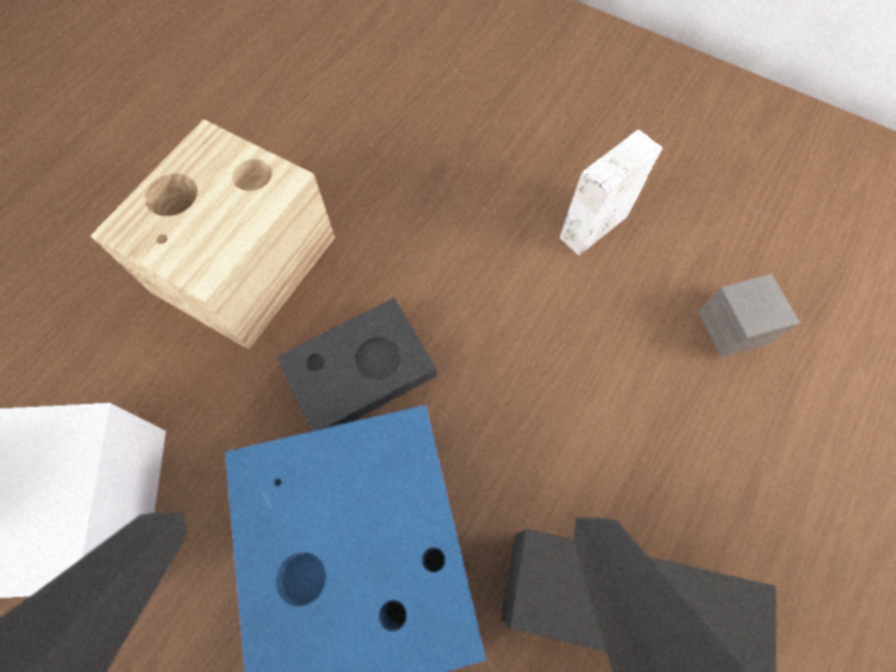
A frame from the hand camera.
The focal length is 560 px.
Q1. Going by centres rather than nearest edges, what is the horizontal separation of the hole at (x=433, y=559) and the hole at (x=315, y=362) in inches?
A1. 5 inches

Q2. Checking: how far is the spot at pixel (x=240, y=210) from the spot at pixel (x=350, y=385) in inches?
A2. 5 inches

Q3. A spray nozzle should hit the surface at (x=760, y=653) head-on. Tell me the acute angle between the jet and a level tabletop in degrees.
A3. 90°

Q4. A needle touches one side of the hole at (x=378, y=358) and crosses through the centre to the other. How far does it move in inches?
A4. 1 inch

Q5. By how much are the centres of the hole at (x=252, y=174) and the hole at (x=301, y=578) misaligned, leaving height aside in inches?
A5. 9 inches

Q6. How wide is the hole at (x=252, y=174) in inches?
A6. 1 inch

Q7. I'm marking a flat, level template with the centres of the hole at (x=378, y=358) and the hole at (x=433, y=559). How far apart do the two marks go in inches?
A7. 5 inches

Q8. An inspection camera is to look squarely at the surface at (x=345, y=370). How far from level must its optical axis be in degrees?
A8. 90°

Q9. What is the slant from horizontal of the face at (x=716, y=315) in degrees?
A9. 90°

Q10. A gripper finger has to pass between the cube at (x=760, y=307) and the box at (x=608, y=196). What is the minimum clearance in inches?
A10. 3 inches

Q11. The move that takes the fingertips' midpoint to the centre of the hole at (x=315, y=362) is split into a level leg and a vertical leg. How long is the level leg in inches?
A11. 5 inches

